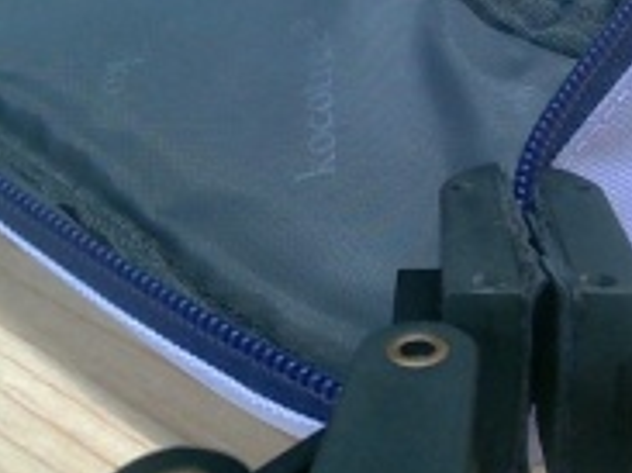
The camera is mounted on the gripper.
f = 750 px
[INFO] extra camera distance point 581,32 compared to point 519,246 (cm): 6
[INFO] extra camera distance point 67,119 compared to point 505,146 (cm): 5
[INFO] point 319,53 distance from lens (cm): 17
